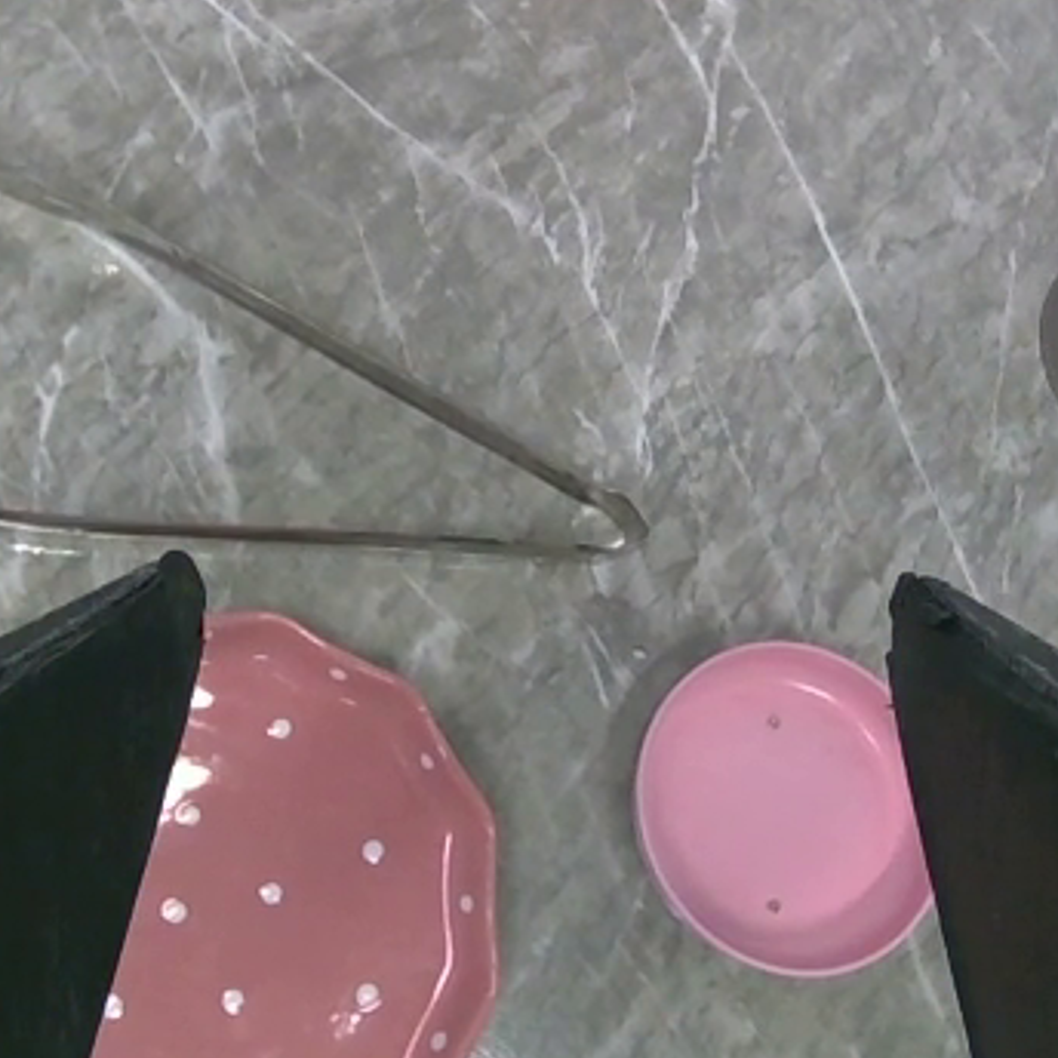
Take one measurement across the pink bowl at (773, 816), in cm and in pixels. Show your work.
Physical size ≈ 11.0 cm
Opposite edges: (738, 650), (811, 977)
Size in pixels = √((811 - 738)² + (977 - 650)²) = 335 px
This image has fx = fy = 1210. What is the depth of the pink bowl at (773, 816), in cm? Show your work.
Distance = focal length · physical size / size in pixels = 1210 · 11.0 / 335 = 39.7 cm
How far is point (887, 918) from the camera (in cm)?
41.0
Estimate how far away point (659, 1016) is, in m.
0.411
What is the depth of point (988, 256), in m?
0.521
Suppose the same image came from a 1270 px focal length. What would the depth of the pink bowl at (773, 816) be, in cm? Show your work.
Distance = focal length · physical size / size in pixels = 1270 · 11.0 / 335 = 41.7 cm
